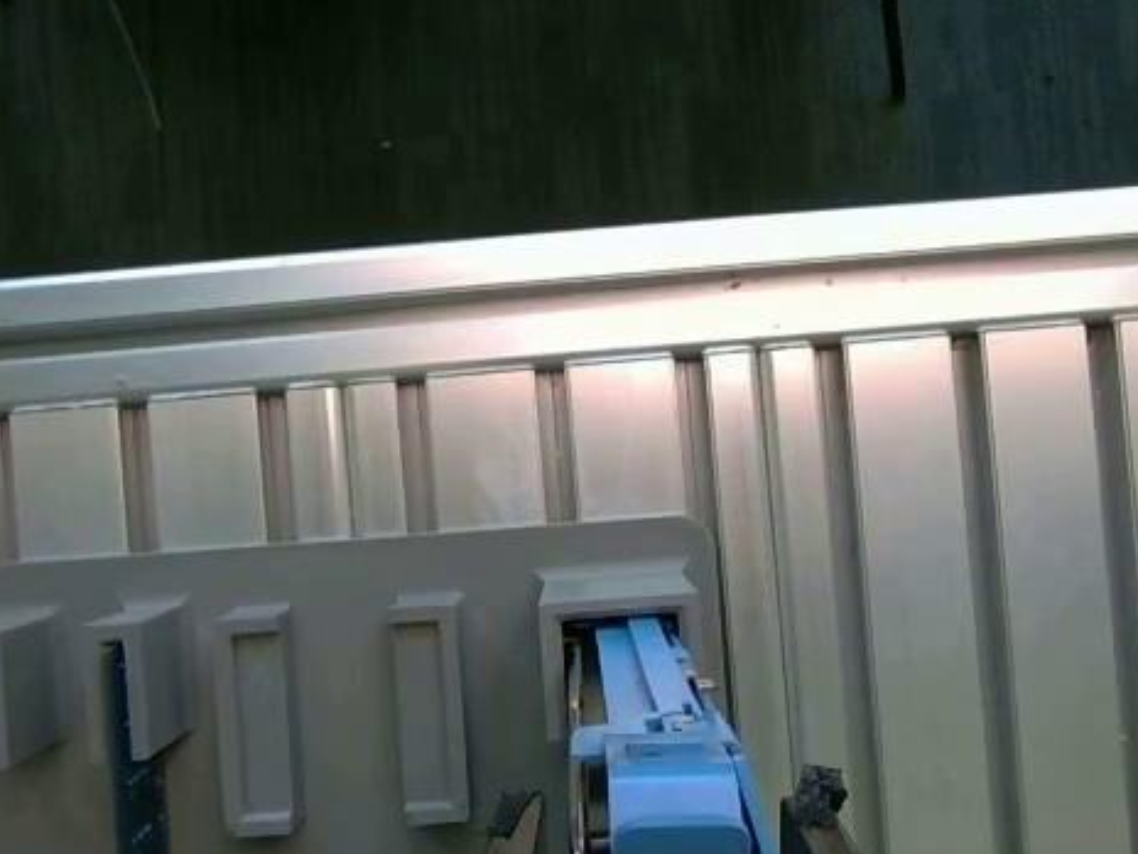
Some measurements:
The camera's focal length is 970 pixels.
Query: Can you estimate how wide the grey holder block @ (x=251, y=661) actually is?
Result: 0.02 m
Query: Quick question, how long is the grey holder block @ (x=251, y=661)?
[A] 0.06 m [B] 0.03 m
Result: [A]
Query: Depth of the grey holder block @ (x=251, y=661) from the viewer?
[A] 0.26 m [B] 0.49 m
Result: [A]
